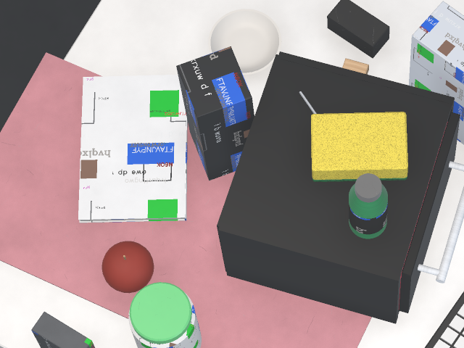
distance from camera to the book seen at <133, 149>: 7.9 ft.
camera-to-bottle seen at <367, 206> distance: 6.9 ft.
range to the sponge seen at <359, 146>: 7.2 ft.
